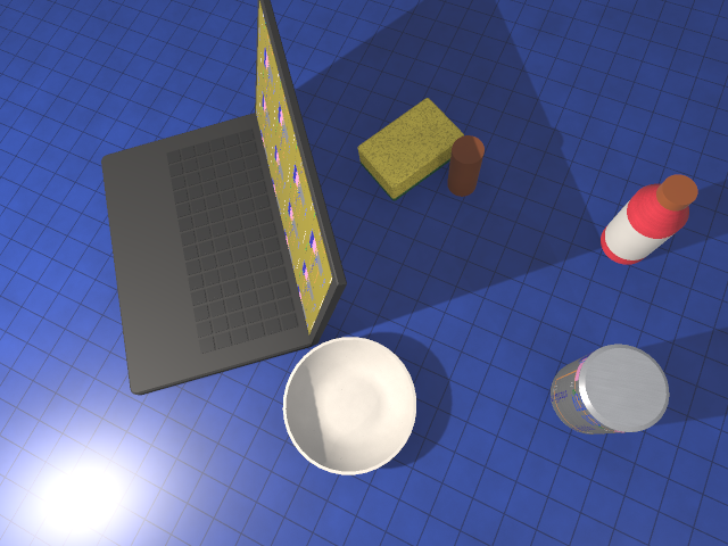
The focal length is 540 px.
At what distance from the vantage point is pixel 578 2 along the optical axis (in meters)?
0.713

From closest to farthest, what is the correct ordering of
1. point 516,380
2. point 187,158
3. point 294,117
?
point 294,117 < point 516,380 < point 187,158

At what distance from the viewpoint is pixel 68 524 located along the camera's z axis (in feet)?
1.876

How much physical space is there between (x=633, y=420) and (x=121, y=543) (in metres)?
0.512

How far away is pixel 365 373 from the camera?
588 mm

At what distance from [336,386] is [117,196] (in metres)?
0.360

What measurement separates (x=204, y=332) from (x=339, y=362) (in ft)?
0.514

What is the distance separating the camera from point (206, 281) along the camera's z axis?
2.056ft

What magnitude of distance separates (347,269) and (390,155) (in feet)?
0.460

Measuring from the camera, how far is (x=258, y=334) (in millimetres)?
602

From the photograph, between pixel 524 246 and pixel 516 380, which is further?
pixel 524 246

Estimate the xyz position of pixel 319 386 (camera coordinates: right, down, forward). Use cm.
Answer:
(-4.8, 12.2, 58.6)

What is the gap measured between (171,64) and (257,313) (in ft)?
1.255

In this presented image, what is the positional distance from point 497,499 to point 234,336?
324mm

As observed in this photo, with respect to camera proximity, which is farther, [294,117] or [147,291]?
[147,291]

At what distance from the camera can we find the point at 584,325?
587mm

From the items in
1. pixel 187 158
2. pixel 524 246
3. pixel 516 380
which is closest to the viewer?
pixel 516 380

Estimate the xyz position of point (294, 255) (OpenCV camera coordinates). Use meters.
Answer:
(-0.076, -0.019, 0.593)

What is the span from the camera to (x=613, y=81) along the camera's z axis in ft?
2.210

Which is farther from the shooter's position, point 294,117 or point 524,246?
point 524,246

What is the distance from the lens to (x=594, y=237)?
0.616 metres

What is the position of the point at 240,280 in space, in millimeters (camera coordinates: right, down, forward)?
(-142, 8, 624)

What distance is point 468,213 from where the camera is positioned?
638 millimetres
